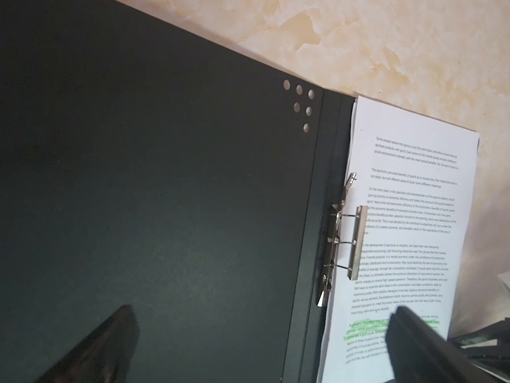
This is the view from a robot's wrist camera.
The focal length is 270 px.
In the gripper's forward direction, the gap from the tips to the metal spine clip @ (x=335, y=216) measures 0.16 m.
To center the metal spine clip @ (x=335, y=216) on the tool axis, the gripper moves 0.08 m right and 0.07 m down.
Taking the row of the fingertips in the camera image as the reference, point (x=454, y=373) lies below it.
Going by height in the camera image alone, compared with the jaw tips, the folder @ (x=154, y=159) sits higher.
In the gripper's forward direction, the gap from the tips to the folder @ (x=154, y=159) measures 0.13 m.
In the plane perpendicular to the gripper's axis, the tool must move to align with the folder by 0.08 m left and 0.00 m up.
